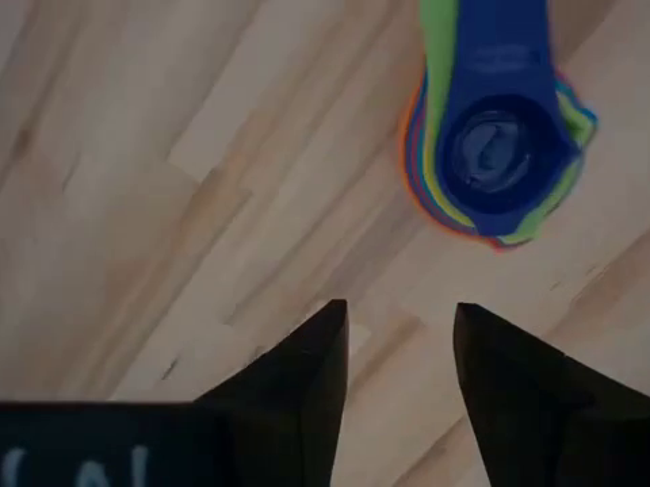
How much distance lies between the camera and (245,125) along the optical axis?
0.802 ft

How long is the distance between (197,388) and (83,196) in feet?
0.461

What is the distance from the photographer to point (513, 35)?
0.157 m

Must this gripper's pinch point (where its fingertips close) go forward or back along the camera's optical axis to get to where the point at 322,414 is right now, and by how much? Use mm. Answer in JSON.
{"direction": "back", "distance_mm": 36}

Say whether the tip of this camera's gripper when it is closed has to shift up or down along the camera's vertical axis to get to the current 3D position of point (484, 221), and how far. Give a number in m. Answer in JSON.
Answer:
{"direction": "up", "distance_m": 0.030}

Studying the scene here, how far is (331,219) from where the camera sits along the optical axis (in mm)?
260

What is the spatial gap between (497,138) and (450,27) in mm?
49

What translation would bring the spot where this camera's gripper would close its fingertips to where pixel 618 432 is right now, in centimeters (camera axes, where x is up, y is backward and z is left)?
(-0.1, 6.2, -1.2)

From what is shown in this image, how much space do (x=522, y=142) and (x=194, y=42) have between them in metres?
0.170

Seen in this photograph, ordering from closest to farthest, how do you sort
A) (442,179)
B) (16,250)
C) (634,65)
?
(442,179) → (634,65) → (16,250)

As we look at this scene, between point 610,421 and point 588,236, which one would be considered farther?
point 588,236

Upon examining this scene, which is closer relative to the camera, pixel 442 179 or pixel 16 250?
pixel 442 179

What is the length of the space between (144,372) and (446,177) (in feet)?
0.776

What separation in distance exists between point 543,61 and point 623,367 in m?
0.233

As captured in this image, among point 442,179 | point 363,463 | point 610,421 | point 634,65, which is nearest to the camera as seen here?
point 610,421

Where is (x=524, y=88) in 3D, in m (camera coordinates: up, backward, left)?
(0.060, -0.162, -0.077)

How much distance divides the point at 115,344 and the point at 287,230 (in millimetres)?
136

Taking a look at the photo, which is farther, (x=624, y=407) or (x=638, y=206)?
(x=638, y=206)

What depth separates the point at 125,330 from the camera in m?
0.290

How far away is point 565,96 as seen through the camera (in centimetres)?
16.8

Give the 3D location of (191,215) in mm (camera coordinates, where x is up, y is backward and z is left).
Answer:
(16, -263, 76)

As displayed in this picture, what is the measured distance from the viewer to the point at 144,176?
25.7cm

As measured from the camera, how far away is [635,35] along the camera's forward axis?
217mm

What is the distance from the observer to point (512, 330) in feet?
0.275

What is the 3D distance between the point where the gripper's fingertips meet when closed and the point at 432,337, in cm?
18.6

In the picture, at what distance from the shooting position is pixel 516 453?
0.070 m

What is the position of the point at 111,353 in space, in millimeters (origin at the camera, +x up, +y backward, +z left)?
(-72, -296, 137)
